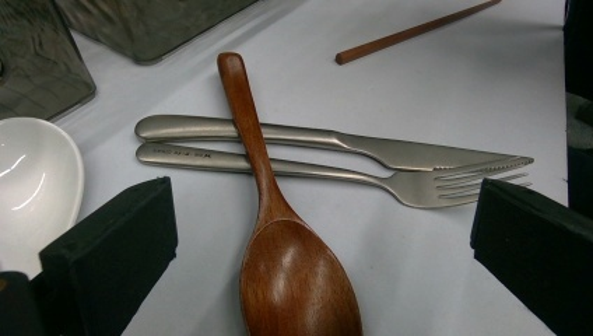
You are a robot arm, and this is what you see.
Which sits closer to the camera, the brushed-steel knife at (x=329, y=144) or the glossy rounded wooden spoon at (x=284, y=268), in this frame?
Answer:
The glossy rounded wooden spoon.
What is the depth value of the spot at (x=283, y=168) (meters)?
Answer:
About 0.155m.
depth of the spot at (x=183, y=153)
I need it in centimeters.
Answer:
About 15.5cm.
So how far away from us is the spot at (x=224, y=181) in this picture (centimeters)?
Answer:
About 15.2cm.
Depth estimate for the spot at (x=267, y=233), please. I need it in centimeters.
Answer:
About 12.3cm.
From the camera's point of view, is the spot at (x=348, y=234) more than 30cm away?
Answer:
Nope.
